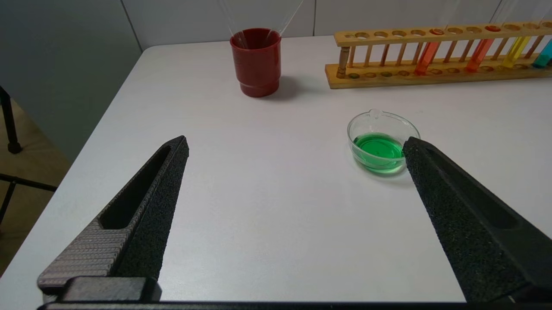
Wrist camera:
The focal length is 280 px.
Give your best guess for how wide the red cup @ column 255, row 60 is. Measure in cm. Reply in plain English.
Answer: About 7.4 cm.
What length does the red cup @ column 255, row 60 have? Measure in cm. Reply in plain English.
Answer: around 11.7 cm
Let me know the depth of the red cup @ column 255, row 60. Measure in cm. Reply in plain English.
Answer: Roughly 42.8 cm.
